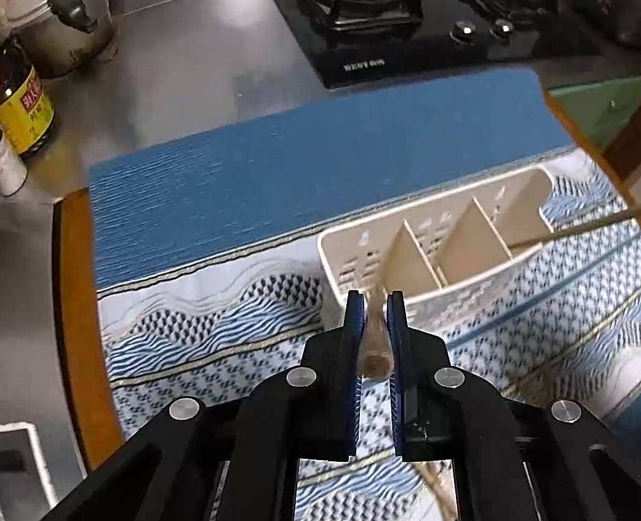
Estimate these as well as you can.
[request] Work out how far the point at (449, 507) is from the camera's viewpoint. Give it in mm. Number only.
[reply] 282
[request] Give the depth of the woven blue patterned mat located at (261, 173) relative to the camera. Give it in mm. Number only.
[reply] 425
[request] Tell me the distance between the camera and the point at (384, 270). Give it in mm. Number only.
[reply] 302
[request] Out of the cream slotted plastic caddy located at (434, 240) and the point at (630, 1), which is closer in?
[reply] cream slotted plastic caddy located at (434, 240)
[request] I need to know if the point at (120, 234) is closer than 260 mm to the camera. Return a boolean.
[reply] false
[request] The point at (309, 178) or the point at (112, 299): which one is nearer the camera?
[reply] point at (112, 299)
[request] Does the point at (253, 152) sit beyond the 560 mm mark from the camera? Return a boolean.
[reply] false
